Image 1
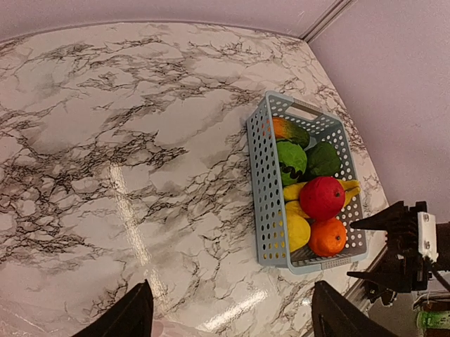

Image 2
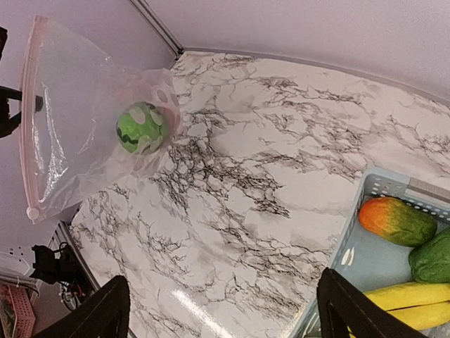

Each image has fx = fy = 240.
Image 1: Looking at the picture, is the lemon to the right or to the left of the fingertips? right
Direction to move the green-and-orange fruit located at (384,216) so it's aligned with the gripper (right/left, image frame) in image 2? left
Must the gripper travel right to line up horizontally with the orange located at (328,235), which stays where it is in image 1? Yes
